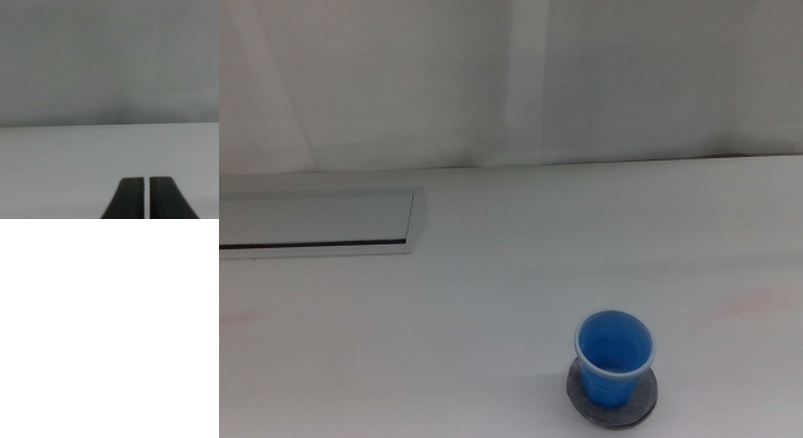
Tell me how far into the scene the surface at (150, 42) sits, measured from the camera.
[1] 0.85 m
[2] 0.59 m
[3] 1.24 m
[2]
Tell me how far into the scene the surface at (194, 30) sits, measured from the camera.
[1] 0.58 m
[2] 1.57 m
[3] 0.96 m
[4] 0.36 m
[1]
Tell me how far into the scene the surface at (144, 95) sits, measured from the camera.
[1] 0.30 m
[2] 0.62 m
[3] 1.31 m
[2]
